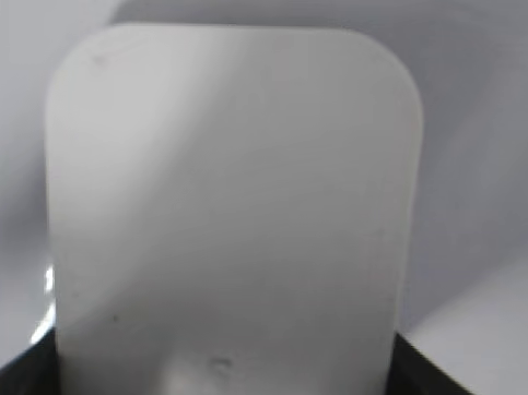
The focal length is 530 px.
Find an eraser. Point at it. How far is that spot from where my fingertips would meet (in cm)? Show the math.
Where the fingertips would meet: at (215, 354), depth ≈ 12.1 cm
Eraser: at (235, 241), depth ≈ 9.1 cm
Ahead = object depth - fingertip depth = 9.1 - 12.1 = -3.0 cm
Right of the fingertips ≈ 0.4 cm
Down from the fingertips ≈ -2.5 cm
Distance = sqrt(ahead^2 + right^2 + down^2) = sqrt((-3.0)^2 + 0.4^2 + (-2.5)^2) = 3.9 cm
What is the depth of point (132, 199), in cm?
9.0
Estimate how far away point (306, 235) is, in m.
0.090
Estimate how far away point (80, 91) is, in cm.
8.7
